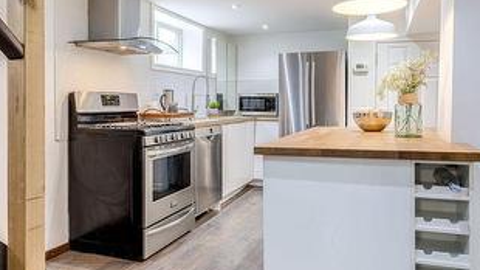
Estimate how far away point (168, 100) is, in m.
4.05
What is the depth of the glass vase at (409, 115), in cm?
231.4
